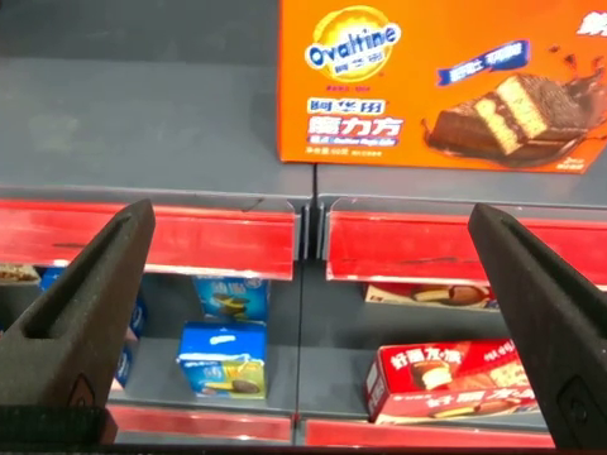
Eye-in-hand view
Which is closest to the camera between the orange cake box at (453, 77) and the spot at pixel (156, 113)? the orange cake box at (453, 77)
In this picture, how far from the camera is the spot at pixel (325, 413)? about 53.9 cm
In this picture, how far from the camera is the spot at pixel (557, 161)? about 23.4 cm
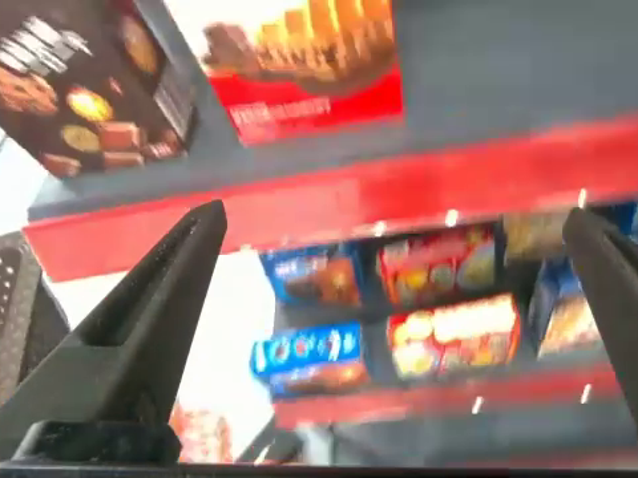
Which is closest to the camera between the spot at pixel (95, 210) and the spot at pixel (564, 152)? the spot at pixel (564, 152)
In this picture, how far from the camera is the spot at pixel (637, 387)? about 8.5 cm
In this picture, how far from the camera is the spot at pixel (33, 108)? about 23.7 cm
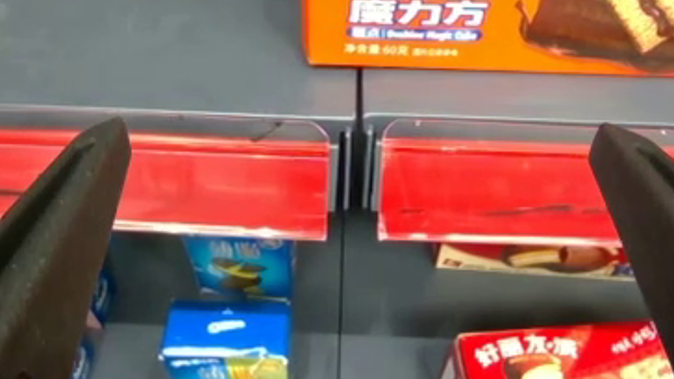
In this picture, how far from the camera is the spot at pixel (550, 143)? about 21.7 cm
In this picture, how far from the camera is the spot at pixel (63, 52)? about 24.2 cm
